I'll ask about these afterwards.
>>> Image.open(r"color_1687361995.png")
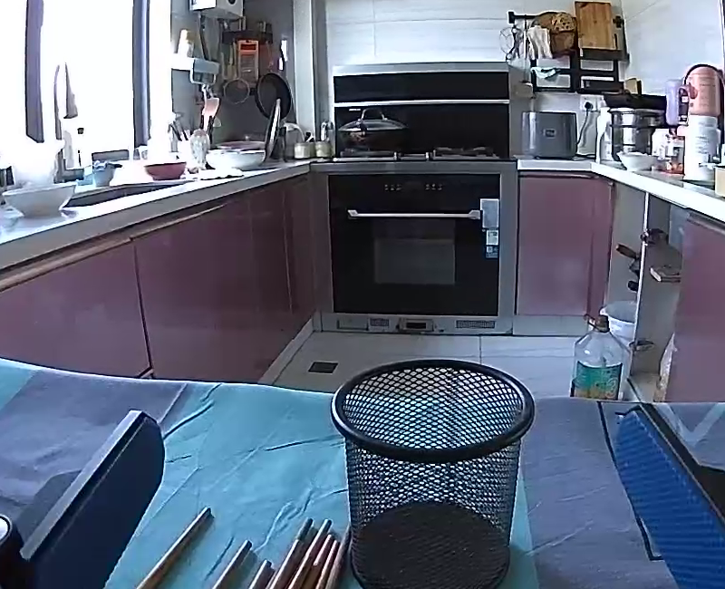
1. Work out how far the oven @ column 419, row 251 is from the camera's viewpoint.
about 234 centimetres
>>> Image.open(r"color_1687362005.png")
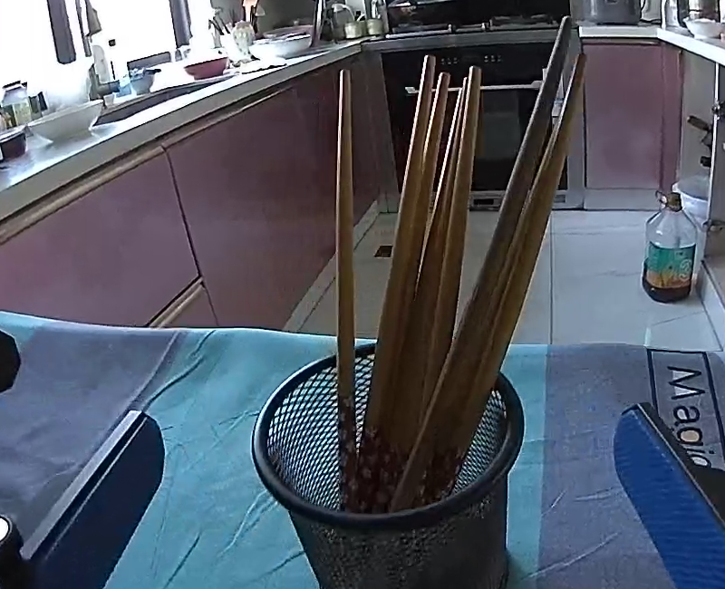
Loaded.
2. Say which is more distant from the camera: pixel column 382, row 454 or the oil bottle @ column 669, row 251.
the oil bottle @ column 669, row 251
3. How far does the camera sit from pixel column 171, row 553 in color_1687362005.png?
about 24 centimetres
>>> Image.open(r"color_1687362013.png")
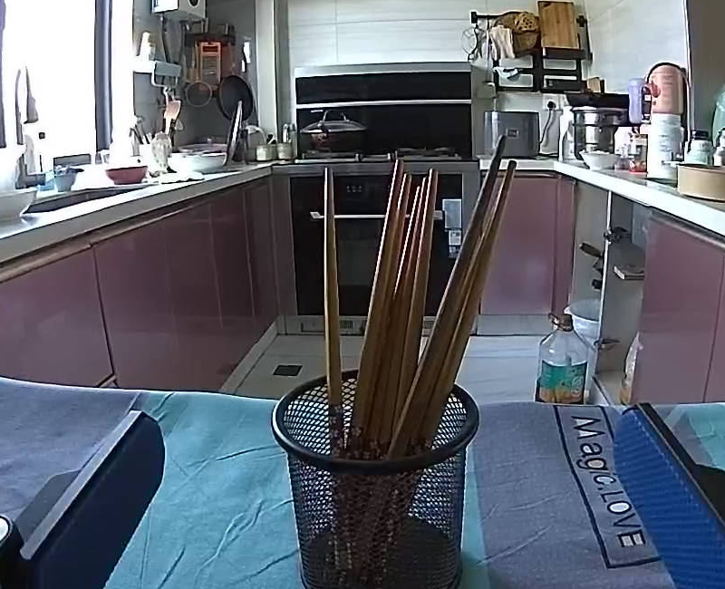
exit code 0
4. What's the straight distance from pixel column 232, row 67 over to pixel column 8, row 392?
about 257 centimetres
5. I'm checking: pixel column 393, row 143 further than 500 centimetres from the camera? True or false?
false
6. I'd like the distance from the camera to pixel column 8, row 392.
about 41 centimetres
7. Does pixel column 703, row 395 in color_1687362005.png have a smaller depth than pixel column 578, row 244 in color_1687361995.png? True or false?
true
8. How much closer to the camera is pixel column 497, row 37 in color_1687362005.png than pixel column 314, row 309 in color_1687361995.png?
58 centimetres
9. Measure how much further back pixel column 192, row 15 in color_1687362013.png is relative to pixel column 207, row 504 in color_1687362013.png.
about 200 centimetres
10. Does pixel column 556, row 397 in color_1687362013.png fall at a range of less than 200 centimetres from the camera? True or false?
true
